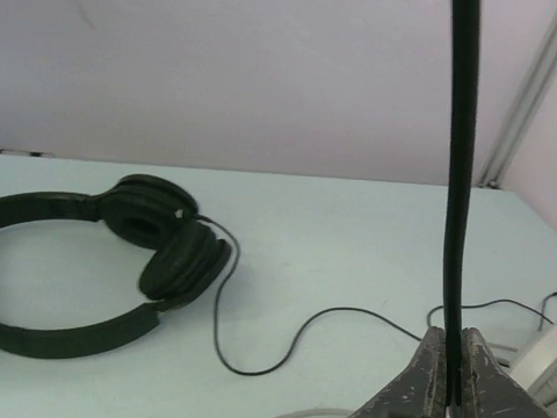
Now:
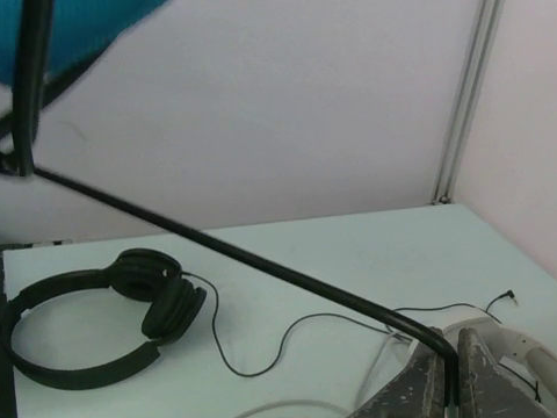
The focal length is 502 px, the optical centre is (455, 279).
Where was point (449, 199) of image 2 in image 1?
[498, 184]
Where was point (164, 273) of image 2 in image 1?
[177, 213]
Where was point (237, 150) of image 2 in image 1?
[277, 81]
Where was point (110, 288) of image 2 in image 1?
[101, 223]
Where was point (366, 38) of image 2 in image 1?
out of view
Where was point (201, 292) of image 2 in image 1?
[225, 245]
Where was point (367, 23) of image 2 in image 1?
out of view
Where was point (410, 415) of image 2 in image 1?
on the gripper
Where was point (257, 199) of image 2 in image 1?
[288, 145]
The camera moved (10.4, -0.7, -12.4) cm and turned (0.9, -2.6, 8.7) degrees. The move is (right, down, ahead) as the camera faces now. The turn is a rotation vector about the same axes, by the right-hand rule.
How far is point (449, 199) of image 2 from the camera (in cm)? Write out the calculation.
Match in image 1: (498, 184)
Lens distortion: small
With the camera's turn undone = (498, 184) rotated by (-0.9, 2.6, -8.7) degrees = (506, 185)
Disparity in x = 506 − 449 = 57 px
Pixels from centre = 506 − 455 = 51 px
Depth = (focal length × move right − pixels from centre × move ahead) ÷ disparity = (502 × 10.4 − 51 × (-12.4)) ÷ 57 = (5220.8 − (-632.4)) ÷ 57 = 5853.2 ÷ 57 = 102.7 cm
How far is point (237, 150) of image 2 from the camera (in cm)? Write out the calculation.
Match in image 1: (277, 81)
Lens distortion: small
With the camera's turn undone = (277, 81) rotated by (-0.9, 2.6, -8.7) degrees = (277, 120)
Disparity in x = 277 − 237 = 40 px
Pixels from centre = 277 − 455 = -178 px
Depth = (focal length × move right − pixels from centre × move ahead) ÷ disparity = (502 × 10.4 − (-178) × (-12.4)) ÷ 40 = (5220.8 − 2207.2) ÷ 40 = 3013.6 ÷ 40 = 75.3 cm
